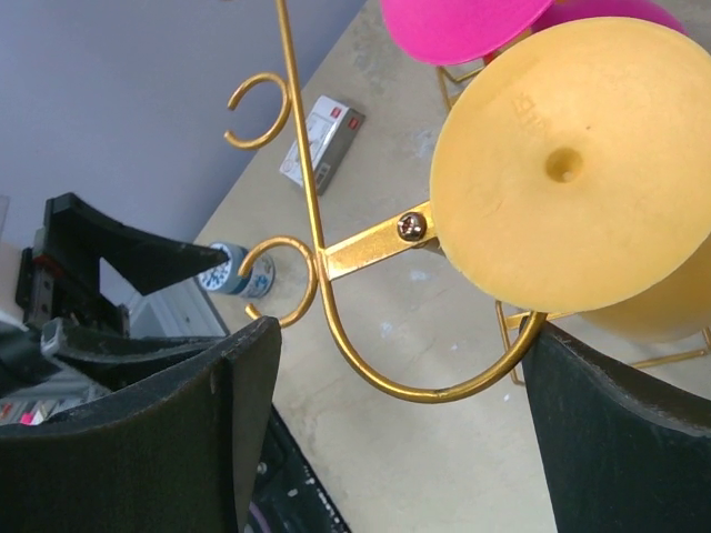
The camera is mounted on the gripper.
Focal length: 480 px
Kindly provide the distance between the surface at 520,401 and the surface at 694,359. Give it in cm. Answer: I'd say 15.1cm.
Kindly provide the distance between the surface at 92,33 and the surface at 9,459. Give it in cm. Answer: I'd say 60.2cm.
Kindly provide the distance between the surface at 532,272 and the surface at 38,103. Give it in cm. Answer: I'd say 61.3cm.
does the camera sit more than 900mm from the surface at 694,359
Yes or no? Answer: no
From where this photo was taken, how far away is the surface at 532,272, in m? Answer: Depth: 0.108m.
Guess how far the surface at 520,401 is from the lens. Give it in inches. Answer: Close to 17.2in.
